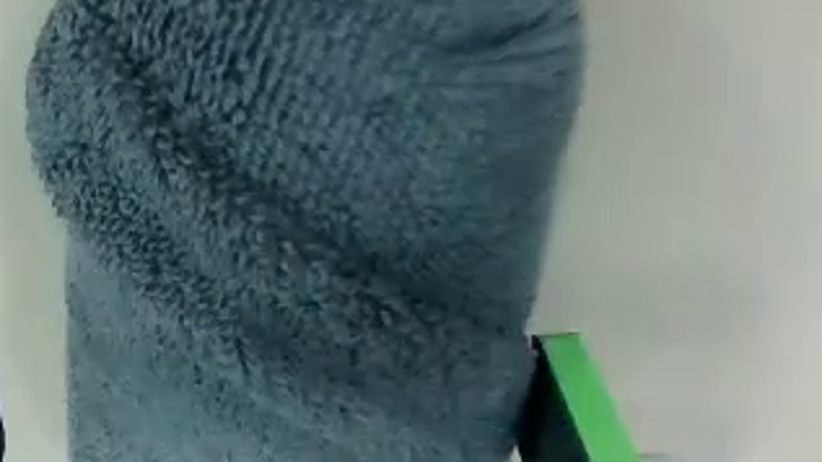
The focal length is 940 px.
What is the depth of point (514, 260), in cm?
12.2
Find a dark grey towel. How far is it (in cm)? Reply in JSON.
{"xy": [304, 211], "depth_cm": 11.6}
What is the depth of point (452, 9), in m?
0.115
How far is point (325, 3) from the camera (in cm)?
11.5
